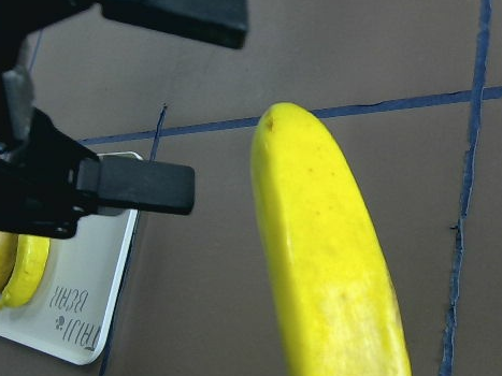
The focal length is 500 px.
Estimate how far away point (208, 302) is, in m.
0.52
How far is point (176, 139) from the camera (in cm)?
60.9
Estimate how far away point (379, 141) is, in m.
0.45
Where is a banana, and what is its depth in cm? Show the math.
Position in the image: (334, 294)
Edges: (276, 310), (393, 289)
Span in the image = √((393 − 276)² + (310 − 289)²) = 119 px
Physical span ≈ 3.4 cm
Depth = focal length × physical span ÷ span in the image = 500 × 3.4 ÷ 119 = 14.3 cm
